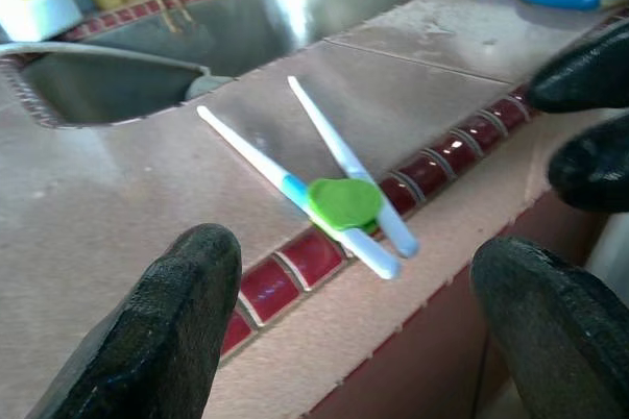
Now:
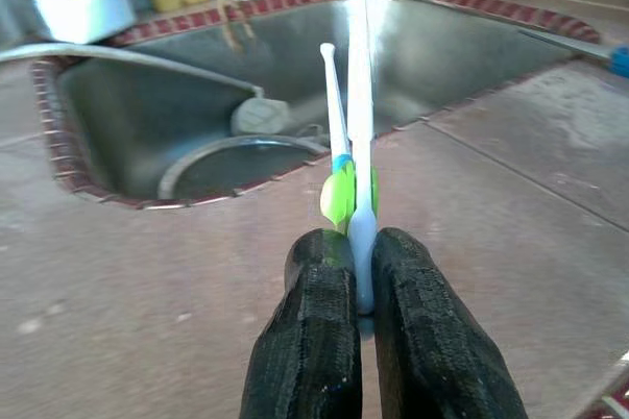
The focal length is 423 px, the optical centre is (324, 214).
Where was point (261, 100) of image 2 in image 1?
[209, 77]
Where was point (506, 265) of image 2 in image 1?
[373, 103]
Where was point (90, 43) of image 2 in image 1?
[44, 40]
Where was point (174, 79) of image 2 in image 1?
[127, 66]
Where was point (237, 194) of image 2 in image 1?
[183, 104]
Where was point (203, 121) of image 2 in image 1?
[160, 102]
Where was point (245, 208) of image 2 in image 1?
[189, 111]
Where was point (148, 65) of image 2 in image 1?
[101, 54]
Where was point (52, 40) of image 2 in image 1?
[10, 41]
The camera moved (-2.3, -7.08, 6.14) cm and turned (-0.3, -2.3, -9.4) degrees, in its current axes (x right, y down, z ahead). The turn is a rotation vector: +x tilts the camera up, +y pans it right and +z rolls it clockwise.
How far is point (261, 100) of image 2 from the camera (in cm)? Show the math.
In image 1: (209, 77)
Lens distortion: small
With the camera's turn undone = (209, 77) rotated by (0.3, 2.3, 9.4) degrees = (251, 60)
Parallax in y = 60 - 100 = -40 px
Pixels from centre = 60 - 214 = -154 px
Depth = (focal length * move down - pixels from centre * move ahead) / parallax = (423 * (-7.08) - (-154) * 6.14) / (-40) = (-2994.84 - (-945.56)) / (-40) = -2049.28 / (-40) = 51.2 cm
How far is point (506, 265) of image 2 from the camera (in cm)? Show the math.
In image 1: (373, 103)
Lens distortion: small
With the camera's turn undone = (373, 103) rotated by (0.3, 2.3, 9.4) degrees = (408, 111)
Parallax in y = 111 - 265 = -154 px
Pixels from centre = 111 - 214 = -103 px
Depth = (focal length * move down - pixels from centre * move ahead) / parallax = (423 * (-7.08) - (-103) * 6.14) / (-154) = (-2994.84 - (-632.42)) / (-154) = -2362.42 / (-154) = 15.3 cm
